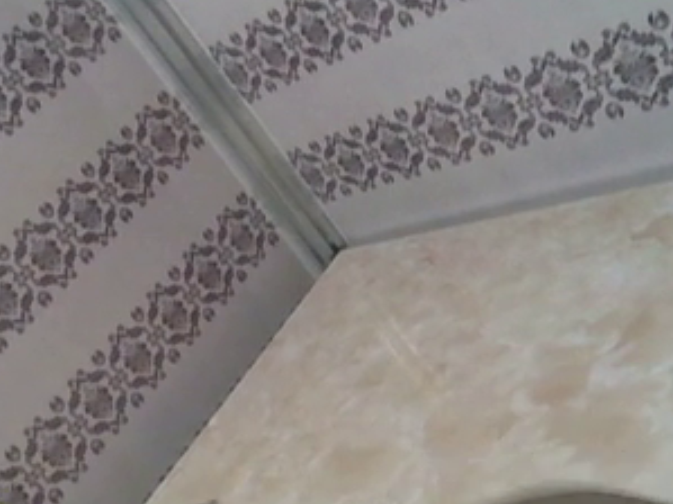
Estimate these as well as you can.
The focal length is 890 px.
From the look of it, the surface at column 410, row 100 is 81.2 cm from the camera.
The distance between the lens and the surface at column 176, row 113 is 90.9 cm.
The distance from the camera to the surface at column 30, row 127 is 79.6 cm.
The z-distance from the camera to the surface at column 491, row 151 is 80.1 cm.
Measured point to point, the surface at column 253, row 235 and the surface at column 437, row 172 are 21.5 cm apart.
The image puts the surface at column 253, row 235 at a depth of 95.2 cm.
For the surface at column 437, row 172 versus the surface at column 552, row 493, the deeper object is the surface at column 437, row 172.
